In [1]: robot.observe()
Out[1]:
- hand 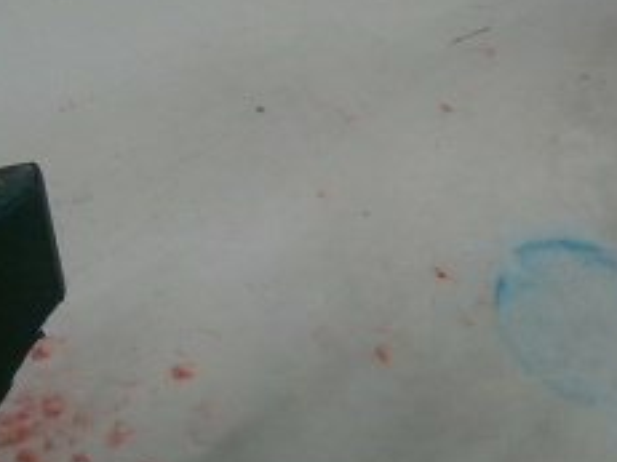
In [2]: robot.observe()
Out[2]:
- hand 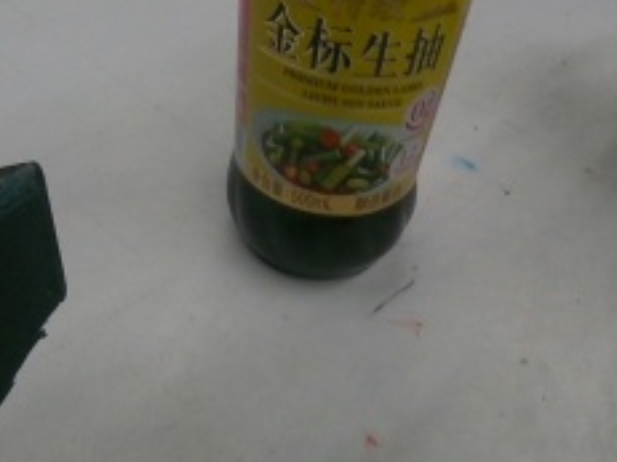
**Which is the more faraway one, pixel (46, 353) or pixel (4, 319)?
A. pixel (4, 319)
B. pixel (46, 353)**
B

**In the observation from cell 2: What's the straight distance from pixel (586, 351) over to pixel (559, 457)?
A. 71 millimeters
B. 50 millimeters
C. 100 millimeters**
B

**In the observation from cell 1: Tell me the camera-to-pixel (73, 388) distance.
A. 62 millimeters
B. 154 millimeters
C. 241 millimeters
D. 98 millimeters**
B

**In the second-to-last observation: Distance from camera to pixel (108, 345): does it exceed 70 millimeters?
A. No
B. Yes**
B

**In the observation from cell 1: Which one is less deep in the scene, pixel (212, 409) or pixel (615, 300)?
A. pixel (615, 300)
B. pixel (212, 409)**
B

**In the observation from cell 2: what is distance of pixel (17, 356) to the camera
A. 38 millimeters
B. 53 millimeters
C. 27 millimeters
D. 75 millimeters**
D

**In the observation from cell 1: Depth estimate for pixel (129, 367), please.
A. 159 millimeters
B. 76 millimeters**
A

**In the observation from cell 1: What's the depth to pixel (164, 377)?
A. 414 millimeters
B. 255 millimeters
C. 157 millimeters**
C

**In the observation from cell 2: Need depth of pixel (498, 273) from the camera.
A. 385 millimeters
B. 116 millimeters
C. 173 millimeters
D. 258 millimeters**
D

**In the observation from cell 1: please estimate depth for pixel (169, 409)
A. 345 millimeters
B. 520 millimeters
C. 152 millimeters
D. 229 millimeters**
C

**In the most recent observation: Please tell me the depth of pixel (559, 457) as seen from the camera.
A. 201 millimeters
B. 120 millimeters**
A

